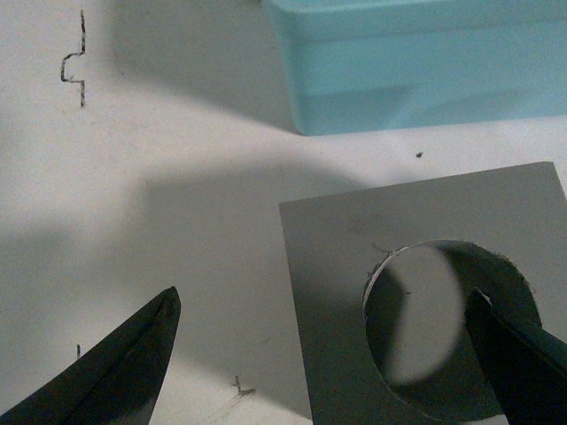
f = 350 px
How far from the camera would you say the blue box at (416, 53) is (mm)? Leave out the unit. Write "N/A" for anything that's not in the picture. 128
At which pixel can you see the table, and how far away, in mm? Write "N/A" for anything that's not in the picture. (178, 133), 212 mm
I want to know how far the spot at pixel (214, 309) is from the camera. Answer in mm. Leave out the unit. 187
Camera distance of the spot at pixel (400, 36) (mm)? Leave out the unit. 117
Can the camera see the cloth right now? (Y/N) N.
